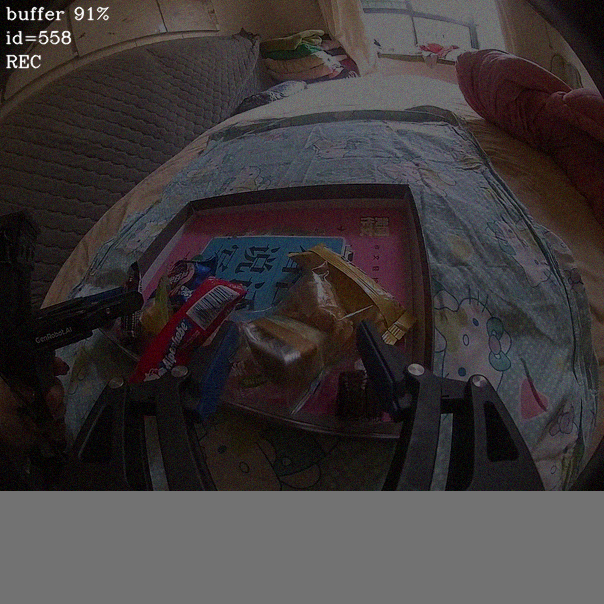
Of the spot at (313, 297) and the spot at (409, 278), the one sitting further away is the spot at (409, 278).
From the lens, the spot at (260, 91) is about 46.3 in away.
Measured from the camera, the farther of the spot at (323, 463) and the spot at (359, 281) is the spot at (359, 281).
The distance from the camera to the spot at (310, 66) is 47.6 in.
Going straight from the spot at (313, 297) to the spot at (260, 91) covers 61.6 in.
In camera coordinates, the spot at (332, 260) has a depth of 6.6 in.
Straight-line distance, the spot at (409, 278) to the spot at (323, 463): 5.8 in.
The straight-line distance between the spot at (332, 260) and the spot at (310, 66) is 69.3 in.
